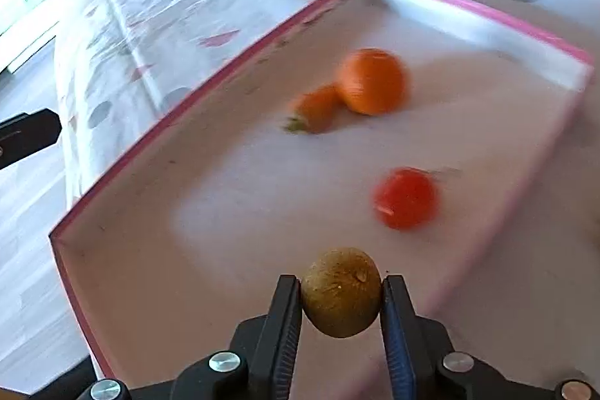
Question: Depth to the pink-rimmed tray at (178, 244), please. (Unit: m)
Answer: Close to 0.212 metres.

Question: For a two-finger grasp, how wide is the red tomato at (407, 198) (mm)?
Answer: About 30 millimetres, judging by the image.

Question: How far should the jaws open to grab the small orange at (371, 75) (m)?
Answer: 0.040 metres wide.

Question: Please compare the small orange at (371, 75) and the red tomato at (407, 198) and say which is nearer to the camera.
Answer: The red tomato sits closer.

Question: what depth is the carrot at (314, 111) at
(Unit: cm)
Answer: Its depth is about 22.3 centimetres.

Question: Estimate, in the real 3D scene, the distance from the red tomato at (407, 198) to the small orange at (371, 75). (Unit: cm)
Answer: 7.3 centimetres

